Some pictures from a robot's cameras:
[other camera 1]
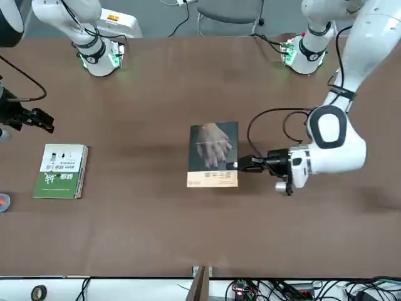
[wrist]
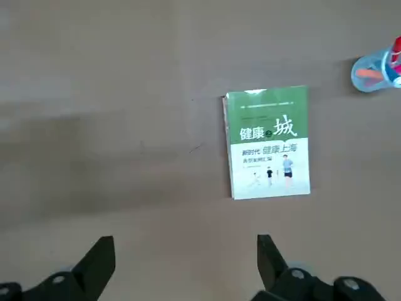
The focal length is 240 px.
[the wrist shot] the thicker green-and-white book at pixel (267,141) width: 0.180m
